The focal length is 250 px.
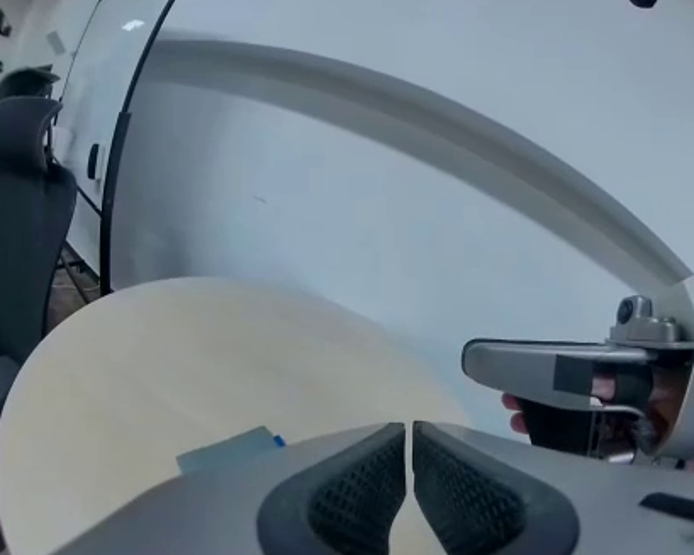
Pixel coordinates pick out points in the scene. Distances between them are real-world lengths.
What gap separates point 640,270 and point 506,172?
2.450 feet

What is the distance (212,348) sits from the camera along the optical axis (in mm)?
633

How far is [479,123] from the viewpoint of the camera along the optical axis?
708 mm

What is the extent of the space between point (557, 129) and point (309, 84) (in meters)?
0.95

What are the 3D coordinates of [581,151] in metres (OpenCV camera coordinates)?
(0.701, -0.426, 0.553)

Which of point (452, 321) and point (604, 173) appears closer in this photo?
point (604, 173)

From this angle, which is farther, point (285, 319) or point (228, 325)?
point (285, 319)

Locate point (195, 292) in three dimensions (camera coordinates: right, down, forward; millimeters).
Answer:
(-508, 44, 840)

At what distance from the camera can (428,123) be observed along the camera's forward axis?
0.84 metres

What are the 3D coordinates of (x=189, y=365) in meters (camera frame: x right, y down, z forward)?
(-0.372, 0.193, 0.555)

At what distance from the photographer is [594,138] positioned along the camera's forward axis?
1.722ft

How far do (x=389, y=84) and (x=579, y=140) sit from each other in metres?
0.65

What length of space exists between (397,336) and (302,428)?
0.62 m

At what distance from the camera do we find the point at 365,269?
1.04 m

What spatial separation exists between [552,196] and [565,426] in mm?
966

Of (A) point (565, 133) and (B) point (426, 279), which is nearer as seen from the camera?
(A) point (565, 133)

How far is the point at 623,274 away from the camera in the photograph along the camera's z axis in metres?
0.67

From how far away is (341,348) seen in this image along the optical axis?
32.15 inches

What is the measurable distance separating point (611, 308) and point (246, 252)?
167.7 centimetres

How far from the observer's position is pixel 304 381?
0.63 m

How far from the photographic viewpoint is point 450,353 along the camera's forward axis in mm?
986
